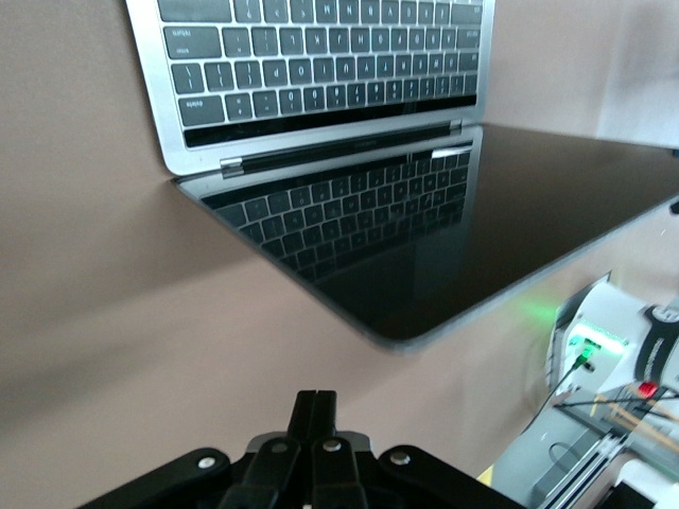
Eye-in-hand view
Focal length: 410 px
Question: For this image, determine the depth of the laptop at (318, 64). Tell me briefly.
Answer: About 28.1 cm from the camera.

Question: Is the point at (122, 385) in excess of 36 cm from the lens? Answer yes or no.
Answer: no

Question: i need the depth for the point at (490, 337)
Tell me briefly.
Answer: Looks like 56.7 cm.

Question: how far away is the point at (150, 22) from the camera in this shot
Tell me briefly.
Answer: Estimated at 21.8 cm.

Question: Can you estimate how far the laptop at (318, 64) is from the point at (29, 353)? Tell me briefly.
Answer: 25.6 cm or so.

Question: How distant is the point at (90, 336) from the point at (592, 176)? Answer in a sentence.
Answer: That's roughly 32.0 cm.

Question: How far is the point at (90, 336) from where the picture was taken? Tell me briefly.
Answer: Roughly 25.4 cm.

